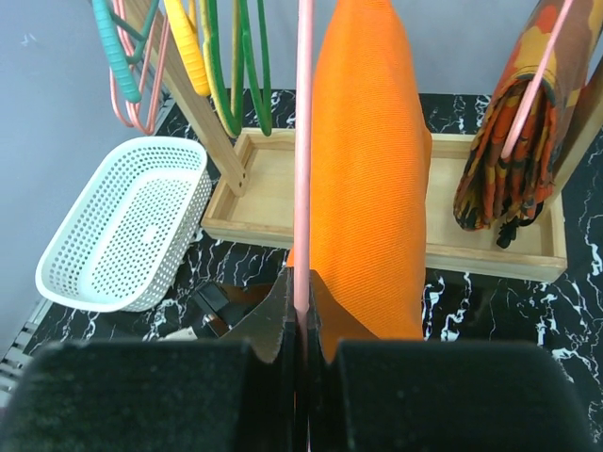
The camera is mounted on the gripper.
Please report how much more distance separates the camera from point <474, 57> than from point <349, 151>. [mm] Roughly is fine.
Approximately 491 mm
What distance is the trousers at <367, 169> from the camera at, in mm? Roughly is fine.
Approximately 187 mm
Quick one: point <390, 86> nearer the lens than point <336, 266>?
No
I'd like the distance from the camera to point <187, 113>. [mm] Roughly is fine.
Approximately 547 mm
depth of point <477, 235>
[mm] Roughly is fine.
Approximately 585 mm
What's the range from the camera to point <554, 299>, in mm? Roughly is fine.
Approximately 521 mm
